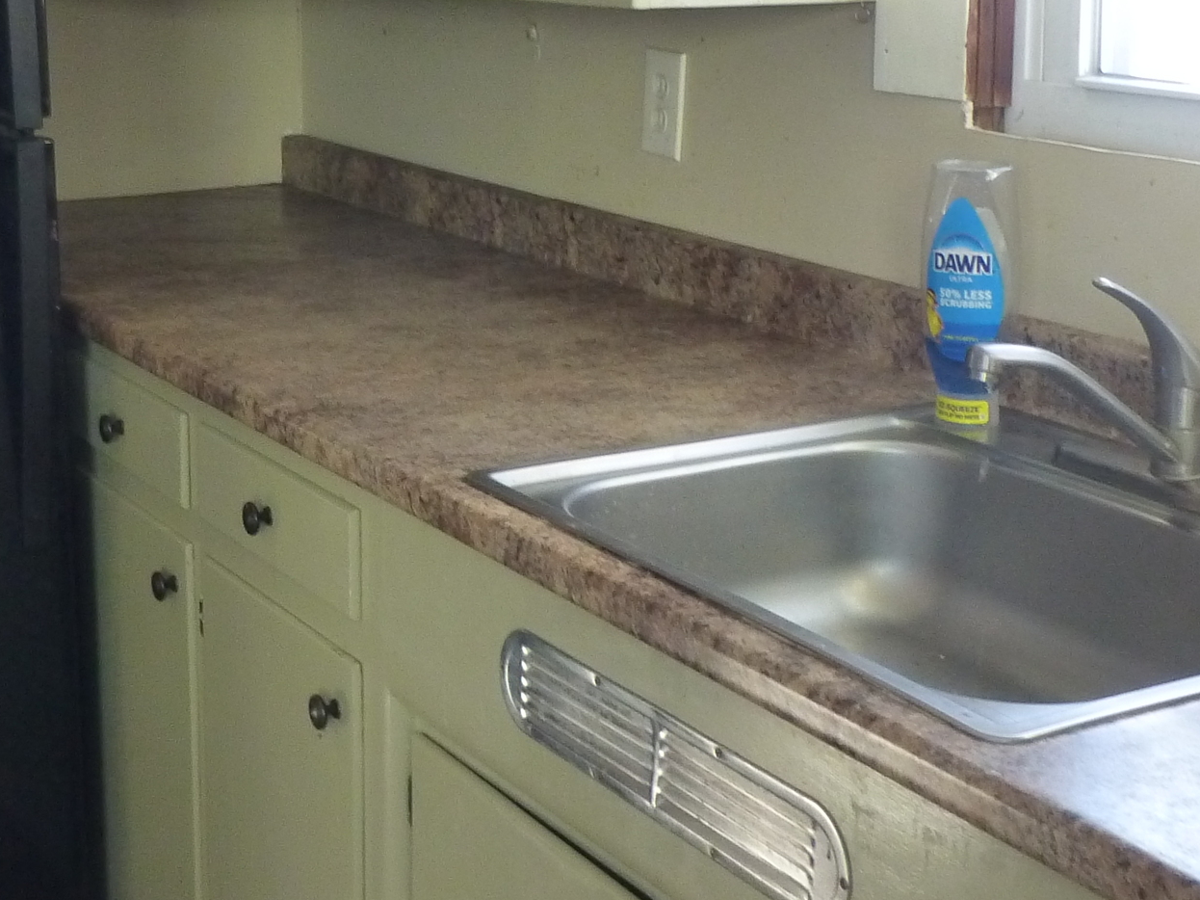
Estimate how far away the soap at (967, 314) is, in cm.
185.8
